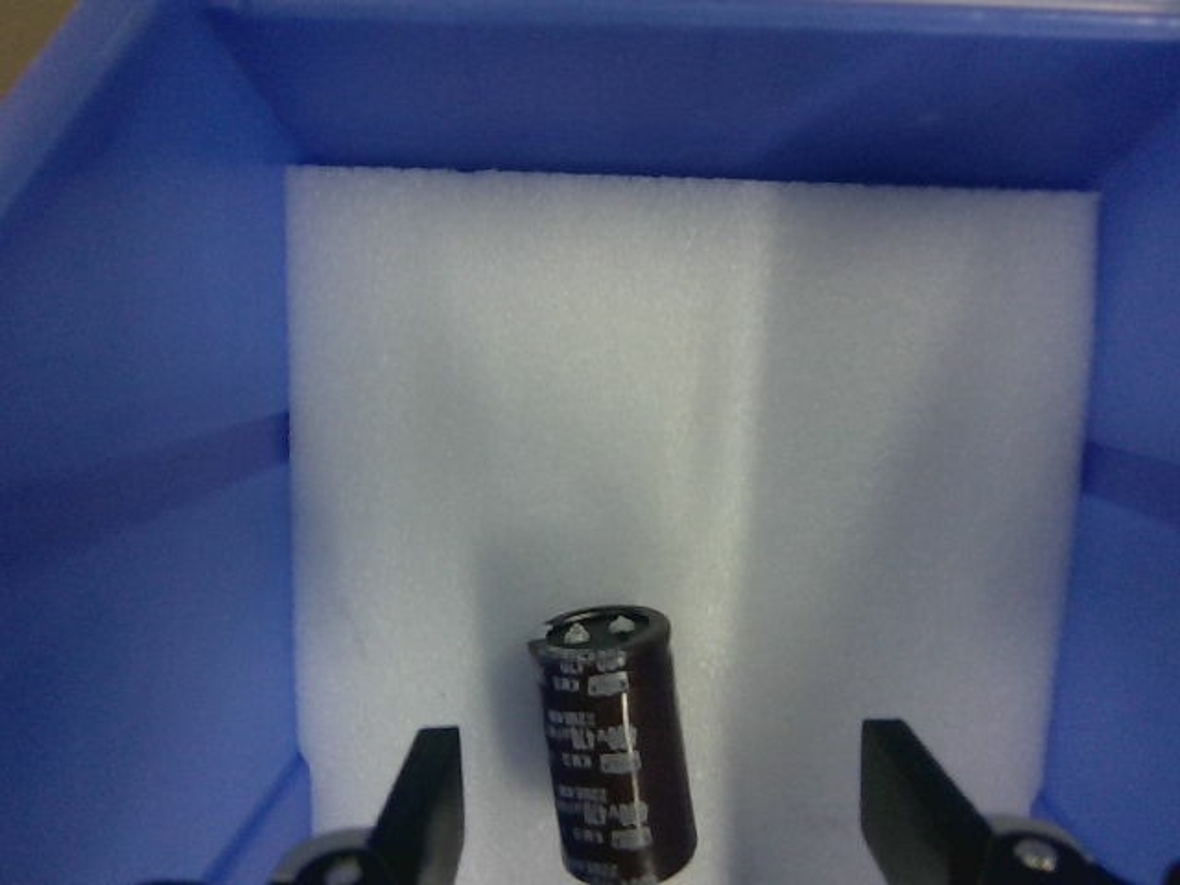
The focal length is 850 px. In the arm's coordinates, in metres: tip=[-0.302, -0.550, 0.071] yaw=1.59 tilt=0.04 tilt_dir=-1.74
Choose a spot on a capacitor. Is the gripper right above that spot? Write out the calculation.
Capacitor: at (603, 659)
Going straight down, the gripper lands at: (654, 700)
Gap right in the image ≈ -0.011 m
Gap up in the image ≈ 0.010 m
Image right, in the arm's axes = (cos(yaw), sin(yaw)) = (cos(1.59), sin(1.59)) = (-0.019, 1.000)
Image up, in the arm's axes = (-sin(yaw), cos(yaw)) = (-1.000, -0.019)
Move = gap right × image right + gap up × image up = -0.011 × (-0.019, 1.000) + 0.010 × (-1.000, -0.019) = (-0.010, -0.011) m
New position = tip + move = (-0.302, -0.550) + (-0.010, -0.011) = (-0.312, -0.561) m
Length of the move = √((-0.010)² + (-0.011)²) = 0.015 m
Lined up (within 0.02 m)? 0.015 < 0.02, so yes
